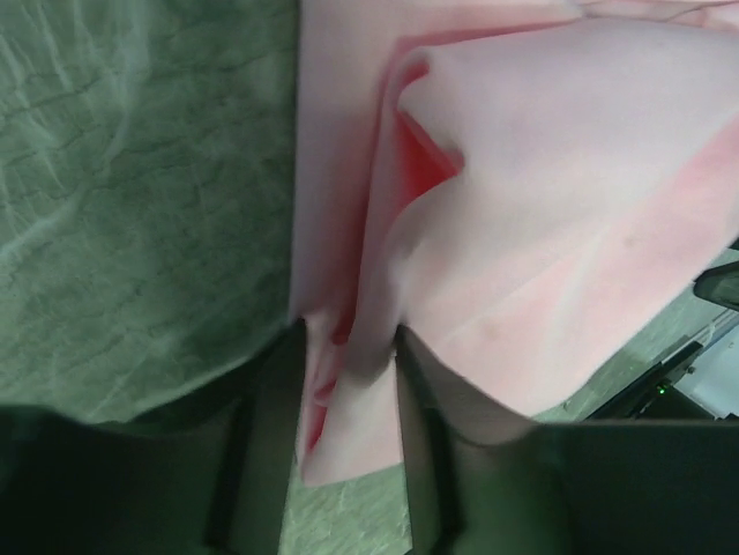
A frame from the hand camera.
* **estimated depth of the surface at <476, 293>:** 157mm.
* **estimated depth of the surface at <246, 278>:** 128mm.
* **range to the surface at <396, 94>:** 116mm.
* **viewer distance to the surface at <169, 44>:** 87mm.
